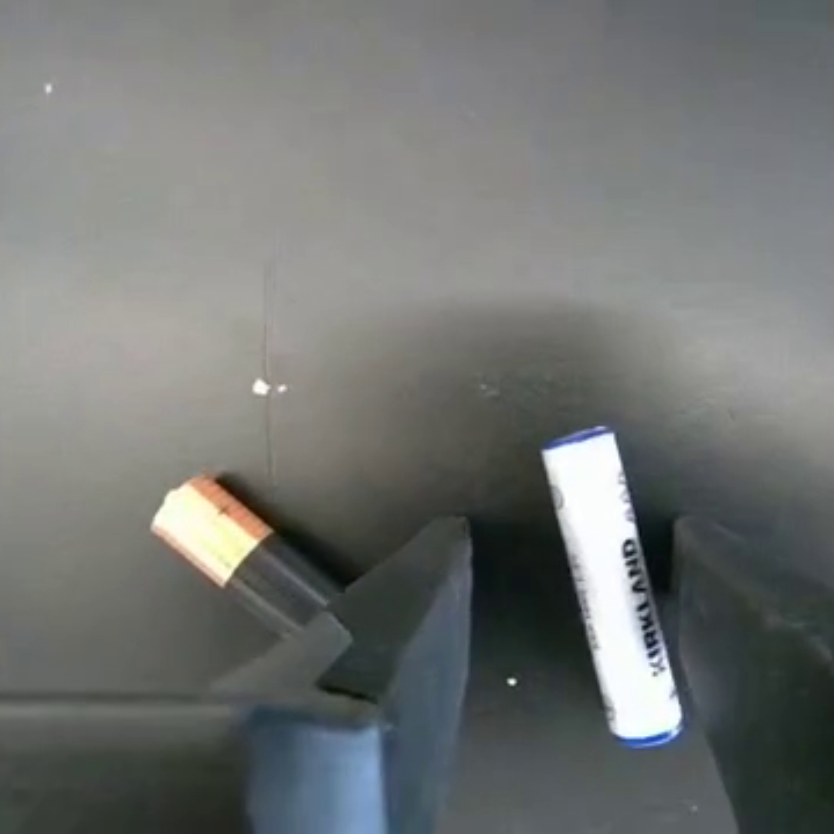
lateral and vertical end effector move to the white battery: 0.006 m right / 0.002 m down
